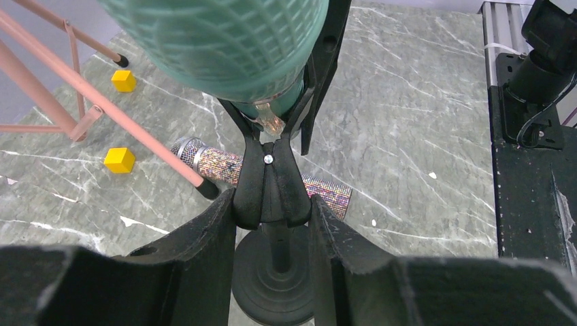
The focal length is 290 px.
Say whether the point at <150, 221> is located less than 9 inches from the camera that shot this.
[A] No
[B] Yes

[A] No

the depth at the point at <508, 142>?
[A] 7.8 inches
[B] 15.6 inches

[B] 15.6 inches

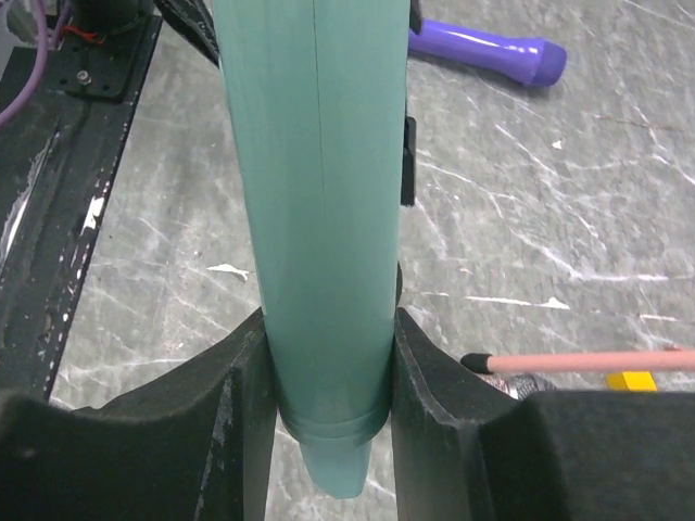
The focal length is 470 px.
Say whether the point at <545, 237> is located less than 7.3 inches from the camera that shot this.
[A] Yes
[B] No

[B] No

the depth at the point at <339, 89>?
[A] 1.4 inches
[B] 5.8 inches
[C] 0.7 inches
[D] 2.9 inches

[D] 2.9 inches

